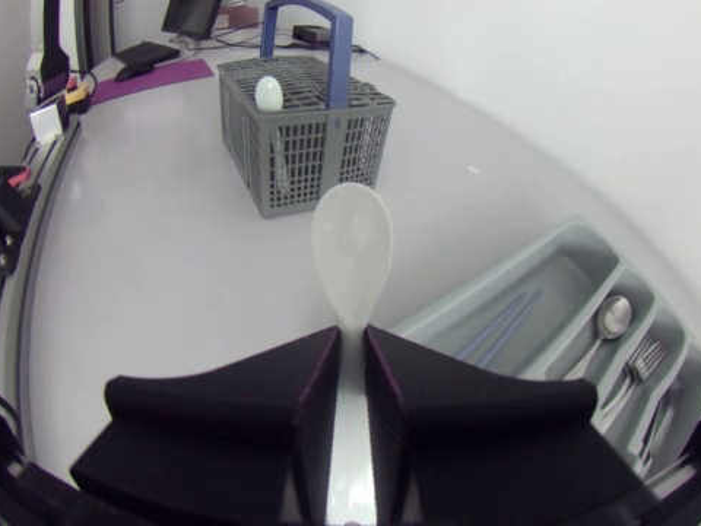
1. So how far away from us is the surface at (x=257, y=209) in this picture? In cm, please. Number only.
35.0
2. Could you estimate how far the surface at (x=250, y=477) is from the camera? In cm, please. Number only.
3.9
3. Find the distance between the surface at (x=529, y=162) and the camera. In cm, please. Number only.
55.4
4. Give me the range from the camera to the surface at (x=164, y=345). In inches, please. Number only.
9.1
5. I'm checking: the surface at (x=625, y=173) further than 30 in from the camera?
no
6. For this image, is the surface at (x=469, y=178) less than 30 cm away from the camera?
no
